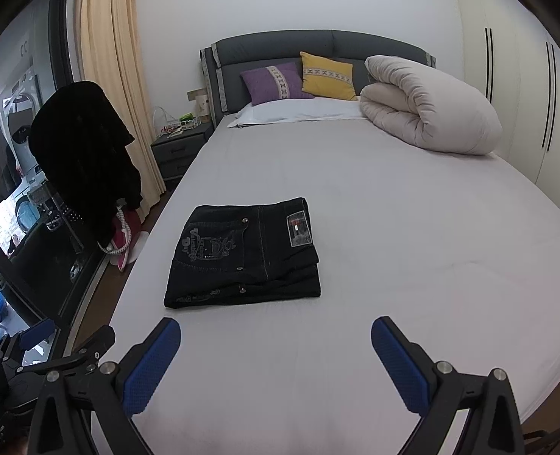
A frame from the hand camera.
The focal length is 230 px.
Q1. What depth does the camera see pixel (326,346) at? Roughly is fine.
A1. approx. 27 centimeters

Q2. Point to the rolled beige duvet, then give the depth in cm.
A2. (430,108), 72 centimeters

Q3. Is it more than 30 centimeters from the camera to pixel (245,244)? (yes/no)
A3. yes

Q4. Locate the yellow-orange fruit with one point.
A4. I don't see the yellow-orange fruit anywhere in the frame.

